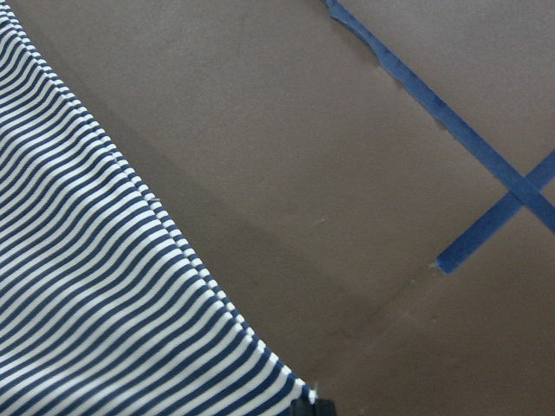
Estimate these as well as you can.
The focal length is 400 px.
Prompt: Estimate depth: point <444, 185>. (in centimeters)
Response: 20.8 cm

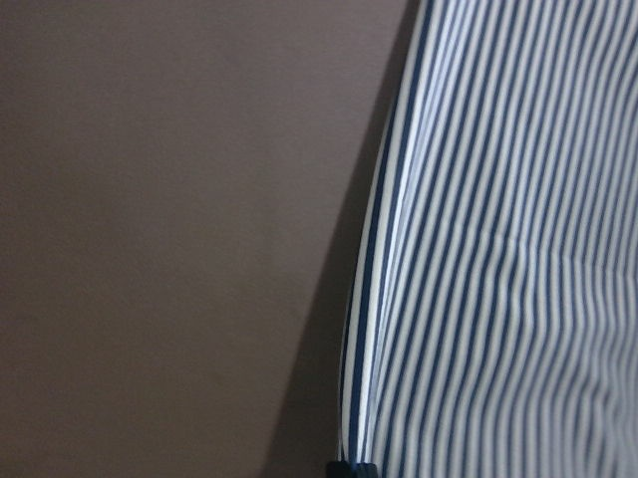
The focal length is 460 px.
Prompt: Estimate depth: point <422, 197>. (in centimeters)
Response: 18.9 cm

